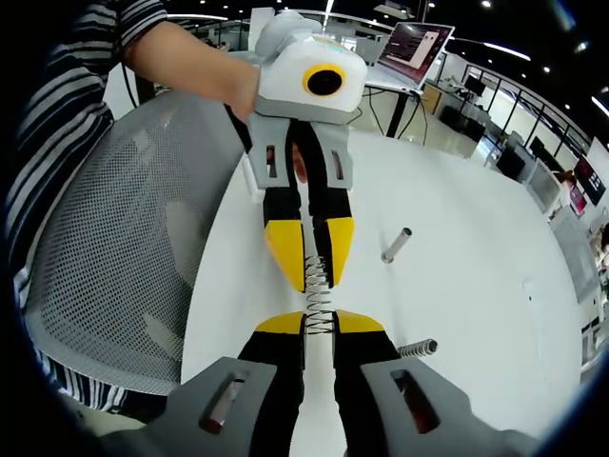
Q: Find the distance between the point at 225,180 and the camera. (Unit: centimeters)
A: 32.0 cm.
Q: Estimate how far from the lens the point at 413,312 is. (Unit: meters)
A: 0.199 m.
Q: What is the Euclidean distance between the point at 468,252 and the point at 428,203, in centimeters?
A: 12.0 cm.
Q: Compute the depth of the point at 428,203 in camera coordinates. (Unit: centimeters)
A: 33.1 cm.
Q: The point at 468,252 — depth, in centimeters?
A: 26.5 cm.
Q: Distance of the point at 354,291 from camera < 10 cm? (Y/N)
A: N.
